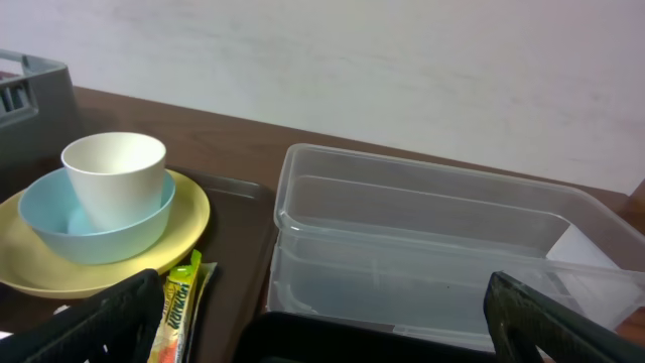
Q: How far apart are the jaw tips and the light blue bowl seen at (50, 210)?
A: approximately 304 mm
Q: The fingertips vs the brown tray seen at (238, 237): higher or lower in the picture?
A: lower
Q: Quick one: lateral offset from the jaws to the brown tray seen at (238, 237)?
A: 87 mm to the left
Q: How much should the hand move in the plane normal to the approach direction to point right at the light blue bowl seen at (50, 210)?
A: 238 mm to the left / 71 mm down
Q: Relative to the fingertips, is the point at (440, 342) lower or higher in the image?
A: lower
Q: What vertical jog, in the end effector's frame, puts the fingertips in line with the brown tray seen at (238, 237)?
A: 127 mm down
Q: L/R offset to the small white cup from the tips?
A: 190 mm to the left
